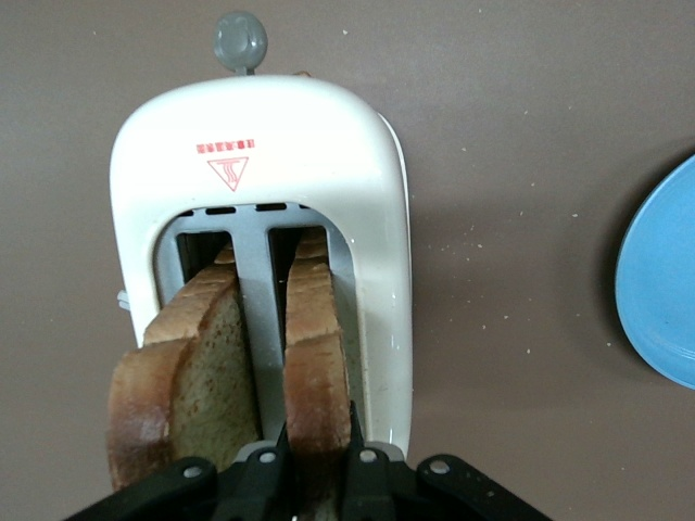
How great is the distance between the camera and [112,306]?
0.38 meters

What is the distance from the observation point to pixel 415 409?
374 mm

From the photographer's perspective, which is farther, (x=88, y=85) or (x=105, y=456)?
(x=105, y=456)

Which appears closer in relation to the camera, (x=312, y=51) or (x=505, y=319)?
(x=312, y=51)

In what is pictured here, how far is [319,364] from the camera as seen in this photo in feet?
0.42

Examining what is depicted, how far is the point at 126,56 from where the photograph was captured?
0.32 m

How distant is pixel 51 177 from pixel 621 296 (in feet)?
1.52

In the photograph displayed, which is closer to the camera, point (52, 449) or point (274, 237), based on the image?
point (274, 237)

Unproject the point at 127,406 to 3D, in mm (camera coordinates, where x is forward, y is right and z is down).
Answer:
(129, -69, 44)

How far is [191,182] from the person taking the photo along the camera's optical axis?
0.17 meters

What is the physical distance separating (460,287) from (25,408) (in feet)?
1.45

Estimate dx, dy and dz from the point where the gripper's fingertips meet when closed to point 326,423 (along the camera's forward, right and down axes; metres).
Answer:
(-0.043, 0.003, -0.016)

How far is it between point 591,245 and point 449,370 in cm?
15.1

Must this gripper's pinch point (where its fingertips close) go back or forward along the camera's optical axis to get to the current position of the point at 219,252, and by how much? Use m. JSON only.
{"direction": "forward", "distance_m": 0.044}

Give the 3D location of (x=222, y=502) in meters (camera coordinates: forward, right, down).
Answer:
(0.094, -0.029, 0.053)

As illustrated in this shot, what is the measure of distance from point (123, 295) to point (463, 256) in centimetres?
28.1

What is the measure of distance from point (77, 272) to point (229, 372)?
0.28m

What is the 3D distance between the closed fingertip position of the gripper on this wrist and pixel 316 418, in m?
0.05

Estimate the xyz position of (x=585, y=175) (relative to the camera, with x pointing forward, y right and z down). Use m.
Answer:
(0.307, 0.172, -0.066)

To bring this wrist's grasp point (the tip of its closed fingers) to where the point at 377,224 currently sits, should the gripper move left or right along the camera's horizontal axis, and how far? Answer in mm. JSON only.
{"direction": "right", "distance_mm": 21}

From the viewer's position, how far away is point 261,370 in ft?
0.65

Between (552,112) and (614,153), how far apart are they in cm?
5.4

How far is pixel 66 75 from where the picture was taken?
326 mm

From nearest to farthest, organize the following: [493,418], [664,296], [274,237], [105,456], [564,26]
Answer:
[274,237] → [564,26] → [664,296] → [493,418] → [105,456]

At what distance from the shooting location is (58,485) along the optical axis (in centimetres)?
44.2

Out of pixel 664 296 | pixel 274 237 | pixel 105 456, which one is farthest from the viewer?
pixel 105 456

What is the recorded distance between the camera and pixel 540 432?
14.44 inches
